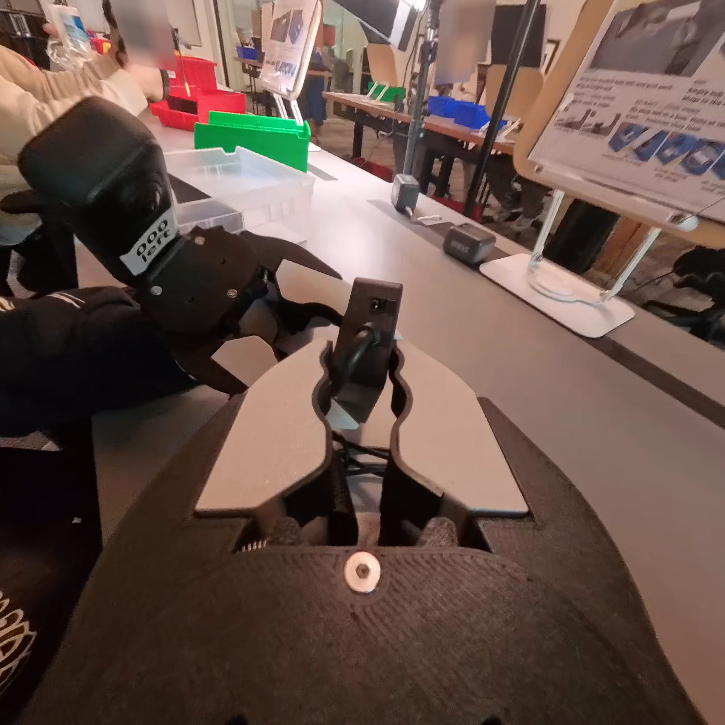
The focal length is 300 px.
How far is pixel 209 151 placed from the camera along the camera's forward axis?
530 mm

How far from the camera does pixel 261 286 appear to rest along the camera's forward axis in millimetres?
191

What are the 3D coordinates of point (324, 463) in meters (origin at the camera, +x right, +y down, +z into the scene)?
(-0.009, 0.024, 0.072)

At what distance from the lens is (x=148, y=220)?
0.144m

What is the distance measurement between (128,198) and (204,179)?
0.532 m

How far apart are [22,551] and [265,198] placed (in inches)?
17.36

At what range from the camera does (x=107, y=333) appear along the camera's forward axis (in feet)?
0.806

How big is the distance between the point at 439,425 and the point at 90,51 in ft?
7.907

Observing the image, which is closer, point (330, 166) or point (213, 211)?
point (213, 211)

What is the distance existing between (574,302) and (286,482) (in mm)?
584

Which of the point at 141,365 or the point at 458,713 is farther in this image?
the point at 141,365

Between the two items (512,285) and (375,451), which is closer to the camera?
(375,451)

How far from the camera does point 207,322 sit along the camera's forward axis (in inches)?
6.82

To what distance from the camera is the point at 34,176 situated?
0.101m

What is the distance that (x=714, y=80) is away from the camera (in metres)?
0.321

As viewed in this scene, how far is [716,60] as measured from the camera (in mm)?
318

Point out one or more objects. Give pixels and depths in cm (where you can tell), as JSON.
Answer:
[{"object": "clear bin", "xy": [243, 176]}, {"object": "thick cable", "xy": [353, 353]}, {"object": "grey table", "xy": [510, 392], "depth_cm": 34.7}, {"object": "small black box", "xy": [469, 245], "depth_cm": 54.2}]

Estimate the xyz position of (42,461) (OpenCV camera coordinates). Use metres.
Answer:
(-0.292, 0.091, 0.278)
